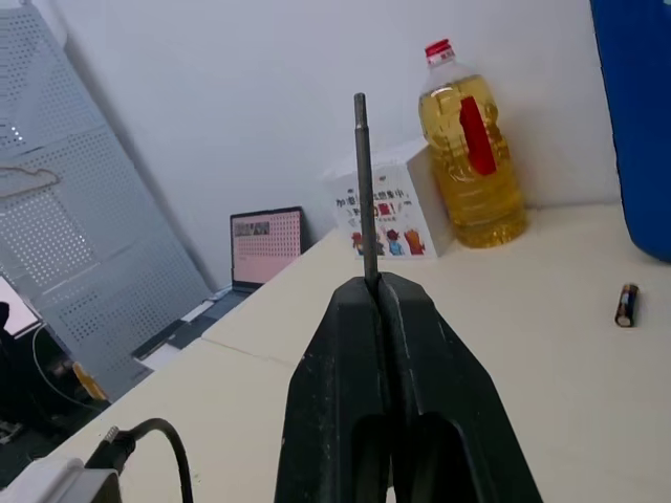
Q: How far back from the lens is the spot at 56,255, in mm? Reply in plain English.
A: The depth of the spot at 56,255 is 1264 mm.
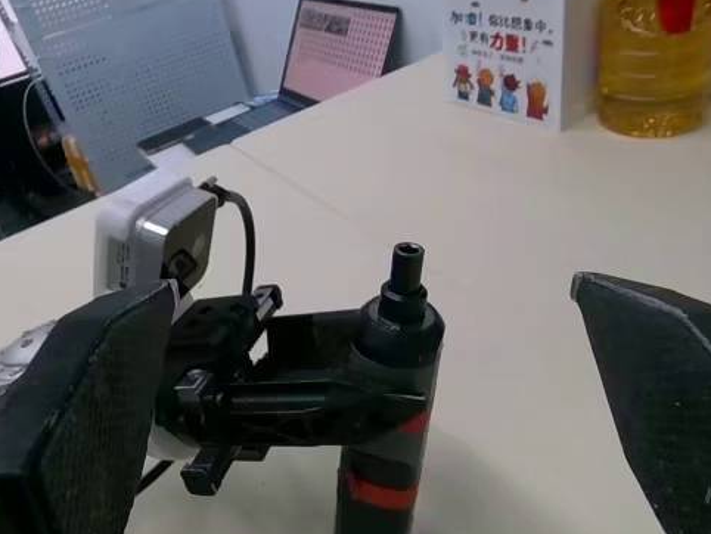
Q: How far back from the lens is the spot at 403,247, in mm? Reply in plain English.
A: The depth of the spot at 403,247 is 213 mm.
